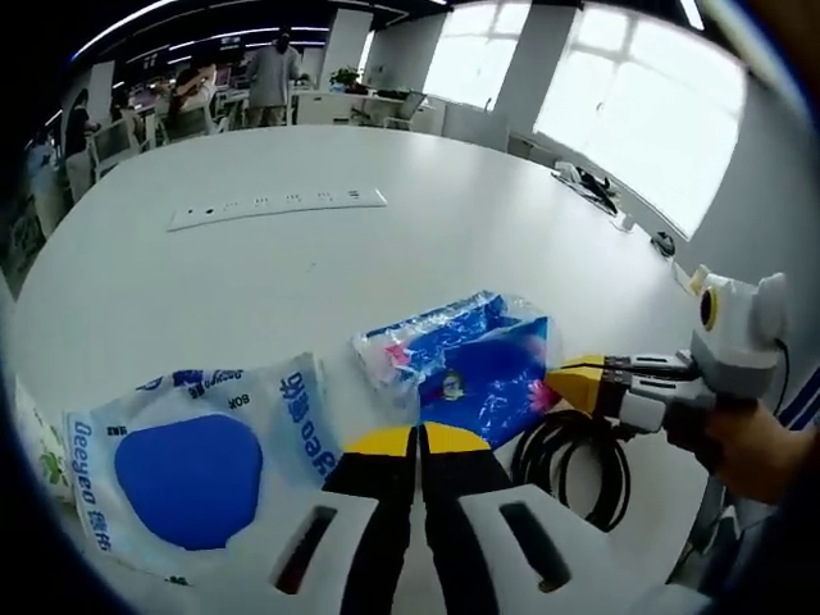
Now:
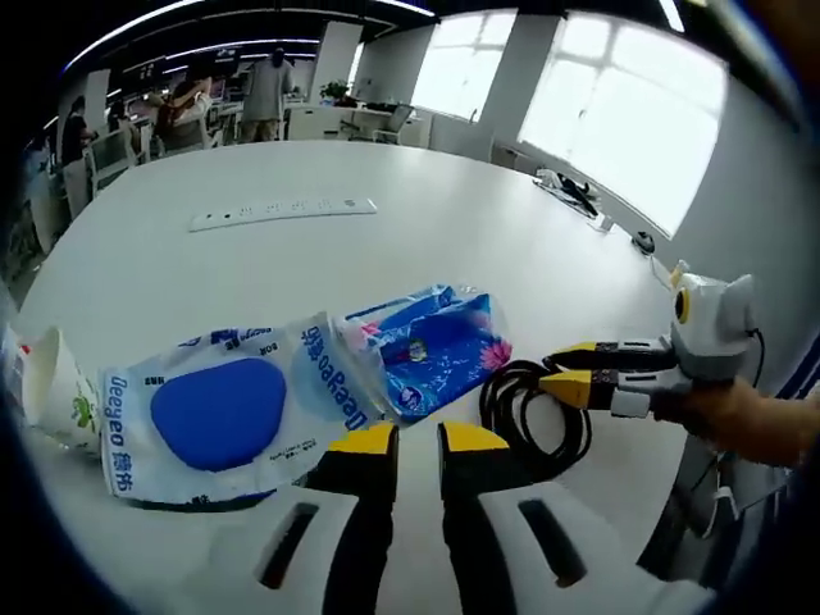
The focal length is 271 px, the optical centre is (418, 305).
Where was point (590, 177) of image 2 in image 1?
[608, 172]
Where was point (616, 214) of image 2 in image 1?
[636, 213]
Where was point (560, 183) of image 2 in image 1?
[579, 177]
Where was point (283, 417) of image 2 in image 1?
[262, 493]
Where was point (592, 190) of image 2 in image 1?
[612, 185]
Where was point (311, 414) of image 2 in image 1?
[299, 492]
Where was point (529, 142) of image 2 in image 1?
[545, 134]
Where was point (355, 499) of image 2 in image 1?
on the gripper
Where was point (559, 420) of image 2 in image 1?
[596, 478]
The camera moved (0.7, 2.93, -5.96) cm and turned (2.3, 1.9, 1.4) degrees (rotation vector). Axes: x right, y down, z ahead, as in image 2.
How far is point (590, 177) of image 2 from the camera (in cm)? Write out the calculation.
In image 1: (608, 172)
Lens distortion: too large to triangulate
Depth by eye ≈ 176.2 cm
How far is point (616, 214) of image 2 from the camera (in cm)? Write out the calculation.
In image 1: (636, 213)
Lens distortion: too large to triangulate
Depth by eye ≈ 163.0 cm
